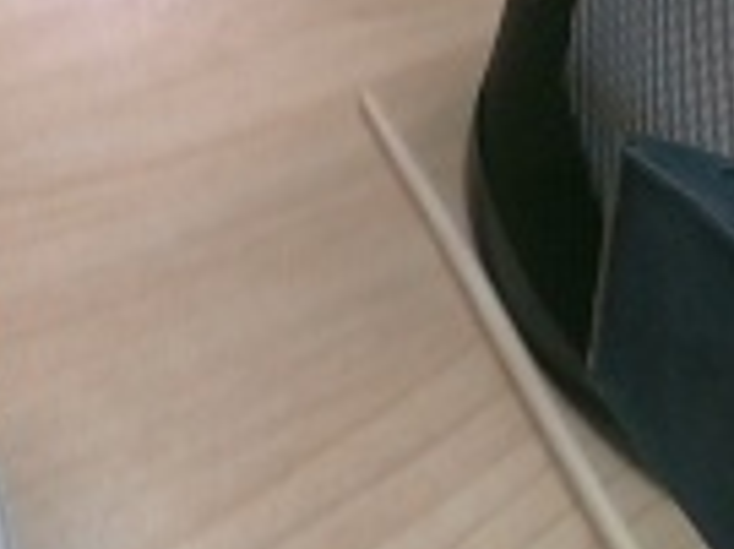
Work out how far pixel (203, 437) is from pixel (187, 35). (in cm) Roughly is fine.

I'd say 12 centimetres.

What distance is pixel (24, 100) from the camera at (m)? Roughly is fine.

Pixel (24, 100) sits about 0.29 metres away.

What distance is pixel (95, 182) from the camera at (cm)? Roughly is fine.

About 28 centimetres.

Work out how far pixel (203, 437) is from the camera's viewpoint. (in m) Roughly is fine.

The camera is 0.25 metres from pixel (203, 437).

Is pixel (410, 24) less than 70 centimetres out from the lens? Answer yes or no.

Yes.

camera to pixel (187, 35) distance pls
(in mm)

It's 318 millimetres away.

